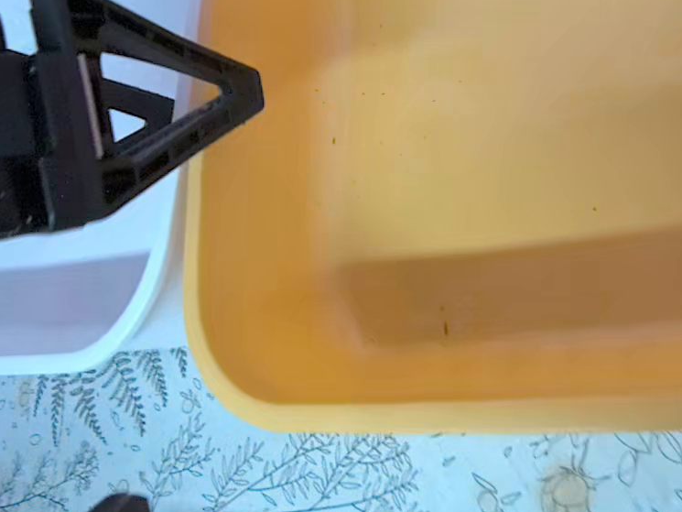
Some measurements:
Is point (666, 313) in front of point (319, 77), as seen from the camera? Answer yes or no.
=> Yes.
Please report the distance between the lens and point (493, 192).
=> It's about 25.0cm away.
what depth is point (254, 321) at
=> Estimated at 26.5cm.
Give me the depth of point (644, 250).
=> Depth: 21.0cm.
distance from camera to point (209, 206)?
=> The depth is 26.5cm.
